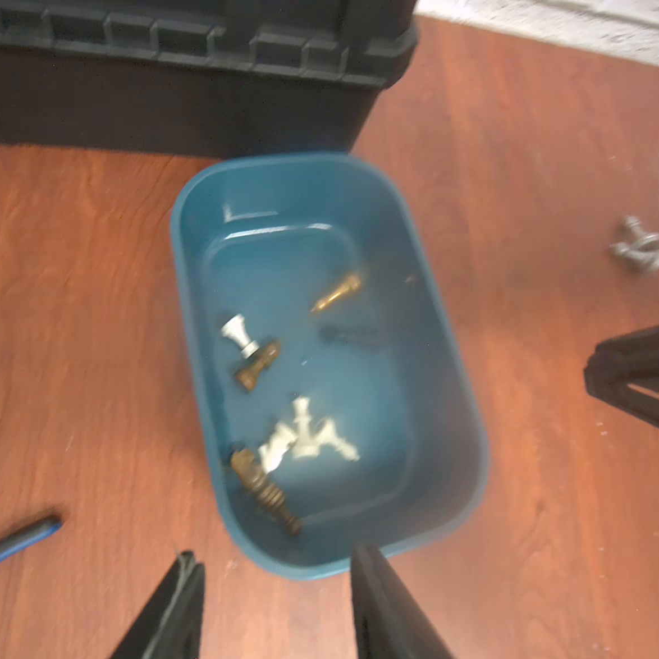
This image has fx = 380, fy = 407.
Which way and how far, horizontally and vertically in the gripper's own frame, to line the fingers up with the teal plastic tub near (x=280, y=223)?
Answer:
left by 0.2 centimeters and up by 2.9 centimeters
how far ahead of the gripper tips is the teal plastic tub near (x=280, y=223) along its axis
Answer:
roughly 26.1 centimeters
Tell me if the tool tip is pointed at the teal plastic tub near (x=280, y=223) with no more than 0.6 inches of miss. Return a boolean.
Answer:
false
